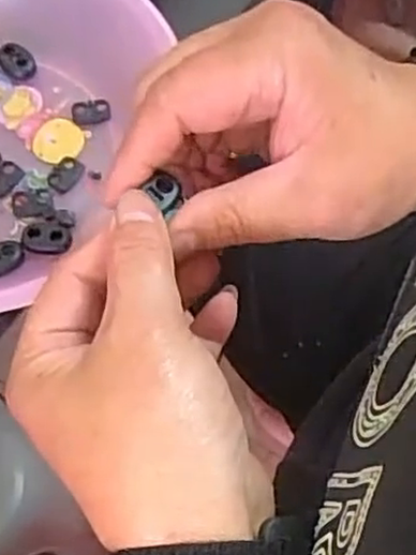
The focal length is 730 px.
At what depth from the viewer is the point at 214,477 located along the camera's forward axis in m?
0.203

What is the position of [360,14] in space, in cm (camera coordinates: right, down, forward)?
(26.3, -44.0, 133.0)

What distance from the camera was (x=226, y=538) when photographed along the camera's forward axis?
197 millimetres

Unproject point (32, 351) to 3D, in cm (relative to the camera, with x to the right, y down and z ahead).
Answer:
(-5.6, 2.5, 23.7)

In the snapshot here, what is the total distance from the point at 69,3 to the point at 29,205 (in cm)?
10.2

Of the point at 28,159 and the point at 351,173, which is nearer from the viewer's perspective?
the point at 351,173

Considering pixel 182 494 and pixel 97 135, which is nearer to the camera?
pixel 182 494

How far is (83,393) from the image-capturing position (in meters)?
0.215

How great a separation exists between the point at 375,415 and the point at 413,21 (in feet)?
4.210

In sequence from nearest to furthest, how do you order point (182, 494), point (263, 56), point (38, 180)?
point (182, 494), point (263, 56), point (38, 180)

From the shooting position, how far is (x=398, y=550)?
0.517 feet

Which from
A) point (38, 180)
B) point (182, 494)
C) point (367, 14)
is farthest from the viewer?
point (367, 14)

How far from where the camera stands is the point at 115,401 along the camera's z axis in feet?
0.680

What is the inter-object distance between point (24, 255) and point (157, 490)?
0.551 feet

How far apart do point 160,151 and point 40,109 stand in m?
0.143

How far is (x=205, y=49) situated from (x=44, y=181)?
0.430 feet

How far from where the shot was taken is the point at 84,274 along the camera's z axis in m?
0.253

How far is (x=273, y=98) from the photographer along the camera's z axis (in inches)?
9.61

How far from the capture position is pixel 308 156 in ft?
0.823

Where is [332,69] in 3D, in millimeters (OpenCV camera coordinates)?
(40, -65, 244)

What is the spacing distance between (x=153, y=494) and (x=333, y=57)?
0.148 meters

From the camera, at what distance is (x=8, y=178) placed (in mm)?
356
